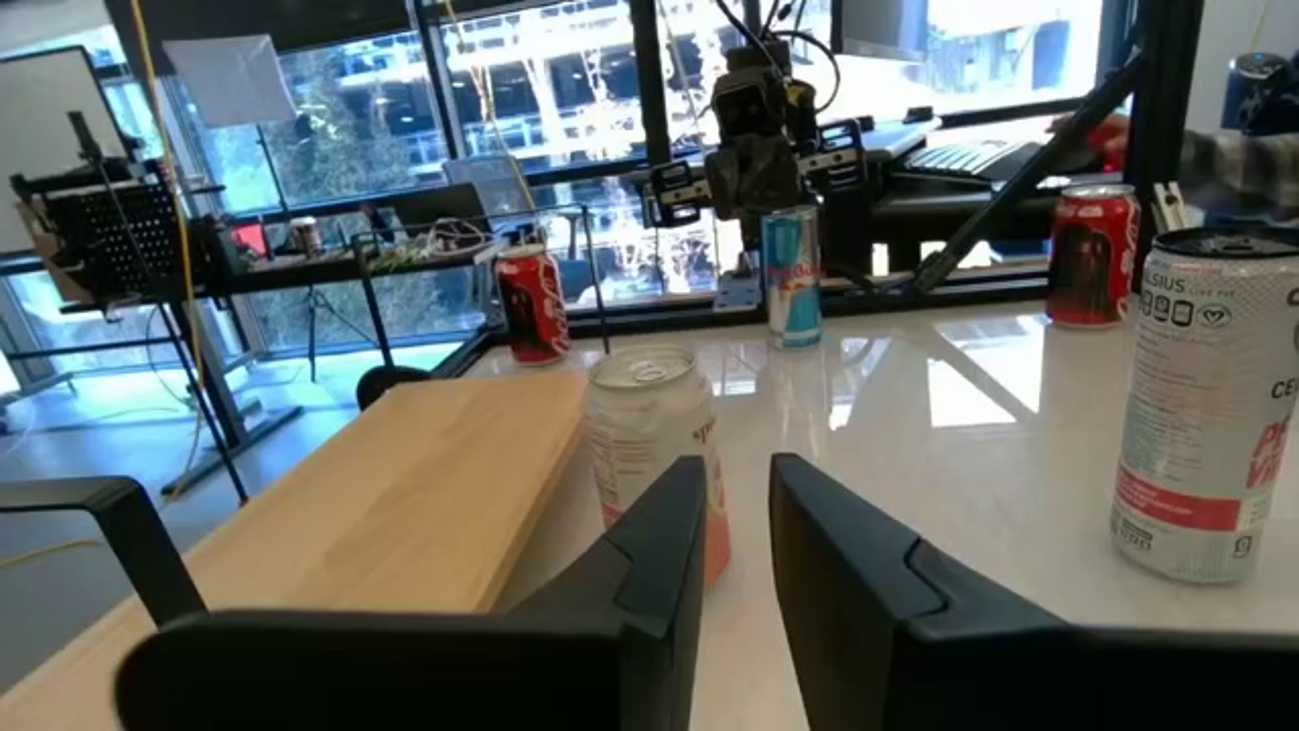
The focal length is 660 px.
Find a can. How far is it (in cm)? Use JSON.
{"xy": [1214, 358], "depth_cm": 26.2}
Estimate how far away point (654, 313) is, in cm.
78.1
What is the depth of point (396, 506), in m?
0.379
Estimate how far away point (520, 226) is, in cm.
241.7
